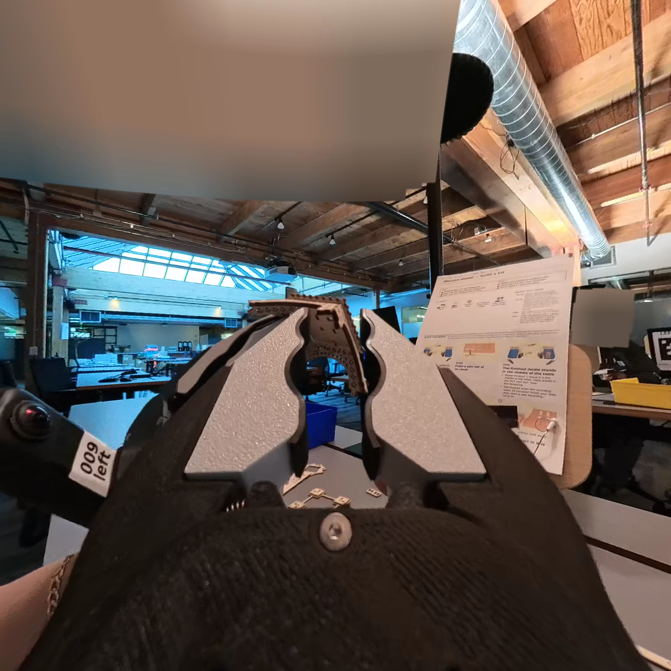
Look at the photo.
The point at (43, 381) lies at a distance from the joined wooden model near (326, 326) of about 3639 mm.
Of the point at (431, 247) and the instruction sheet near (508, 345), the camera is farther from the point at (431, 247).
As the crow flies, the point at (287, 341) to the instruction sheet near (508, 345) is 553 mm.
The segment joining the grey table near (617, 581) and the point at (431, 247) has a length of 929 mm.
Seen from the camera, the point at (287, 341) lies at a depth of 105 mm.
From the lens, the grey table near (617, 581) is about 339 mm away.
